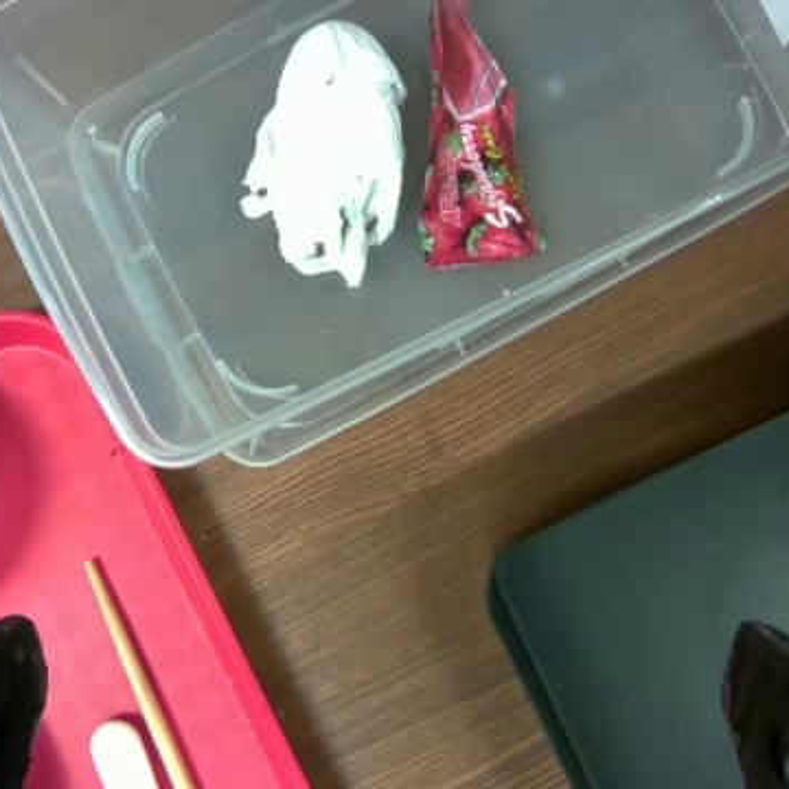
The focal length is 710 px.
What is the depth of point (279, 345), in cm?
32.4
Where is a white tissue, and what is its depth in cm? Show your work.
Position in the image: (325, 143)
Edges: (260, 129), (401, 170)
Size in the image = sqrt((401 - 260)^2 + (170 - 129)^2) = 147 px
Actual size ≈ 6.3 cm
Depth = focal length * actual size / size in the image = 710 * 6.3 / 147 = 30.4 cm
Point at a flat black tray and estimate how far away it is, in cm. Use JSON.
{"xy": [741, 570], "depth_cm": 31.5}
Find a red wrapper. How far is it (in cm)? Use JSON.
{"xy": [474, 143], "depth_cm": 31.4}
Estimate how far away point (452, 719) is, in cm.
31.5
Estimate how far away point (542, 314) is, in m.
0.33
